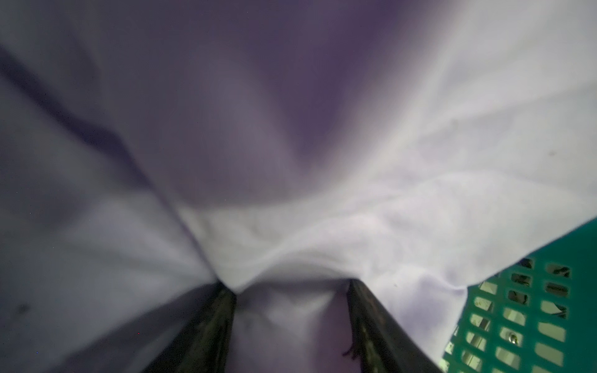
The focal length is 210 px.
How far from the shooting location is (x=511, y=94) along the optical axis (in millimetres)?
60

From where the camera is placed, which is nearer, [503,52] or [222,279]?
[503,52]

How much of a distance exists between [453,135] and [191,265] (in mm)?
105

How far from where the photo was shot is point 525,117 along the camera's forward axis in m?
0.065

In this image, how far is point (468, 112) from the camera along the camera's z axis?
0.197ft

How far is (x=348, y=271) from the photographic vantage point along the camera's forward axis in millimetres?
101

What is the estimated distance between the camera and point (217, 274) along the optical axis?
3.51 inches

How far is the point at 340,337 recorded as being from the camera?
9.5cm

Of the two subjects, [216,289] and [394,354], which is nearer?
[394,354]

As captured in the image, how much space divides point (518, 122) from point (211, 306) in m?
0.122

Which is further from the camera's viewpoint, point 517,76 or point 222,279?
point 222,279

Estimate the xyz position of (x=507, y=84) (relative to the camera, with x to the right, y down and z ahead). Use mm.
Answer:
(60, -24, 58)

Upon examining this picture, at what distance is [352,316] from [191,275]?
0.071 meters

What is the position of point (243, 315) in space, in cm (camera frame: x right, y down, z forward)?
(-2.4, 6.2, 9.9)

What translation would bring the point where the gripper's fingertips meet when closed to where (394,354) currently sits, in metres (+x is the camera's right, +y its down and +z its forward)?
(0.028, -0.003, -0.036)

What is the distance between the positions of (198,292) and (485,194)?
4.88 inches

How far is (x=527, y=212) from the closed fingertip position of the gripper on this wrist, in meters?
0.103

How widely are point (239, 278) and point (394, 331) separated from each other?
2.36 inches

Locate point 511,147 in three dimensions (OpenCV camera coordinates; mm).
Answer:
(74, -9, 71)

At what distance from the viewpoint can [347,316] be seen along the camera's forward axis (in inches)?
3.85

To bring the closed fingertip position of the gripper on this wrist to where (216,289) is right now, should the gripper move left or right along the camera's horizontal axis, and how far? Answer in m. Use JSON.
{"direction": "left", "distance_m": 0.035}

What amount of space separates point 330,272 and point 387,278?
3.5cm

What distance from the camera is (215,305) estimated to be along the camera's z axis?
8.1 cm

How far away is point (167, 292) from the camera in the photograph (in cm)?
8.6
